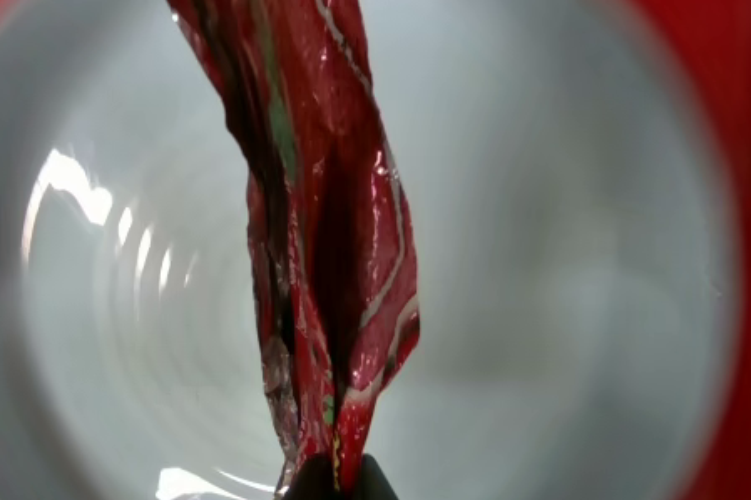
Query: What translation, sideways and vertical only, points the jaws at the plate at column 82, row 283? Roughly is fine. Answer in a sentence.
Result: Along its own axes, the gripper should go toward the plate by 7 centimeters left and 1 centimeter up.
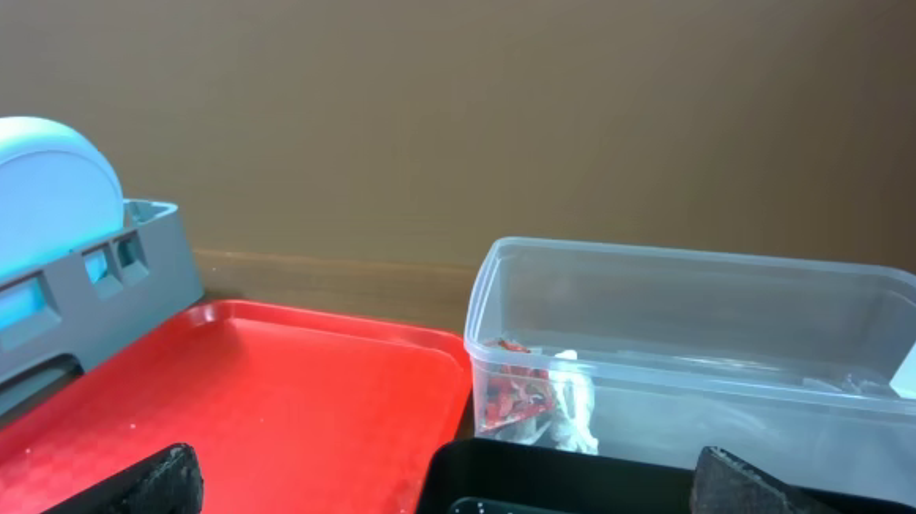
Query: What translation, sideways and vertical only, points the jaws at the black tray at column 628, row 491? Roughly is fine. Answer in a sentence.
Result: Along its own axes, the gripper should go toward the black tray by 11 centimeters right and 16 centimeters down.
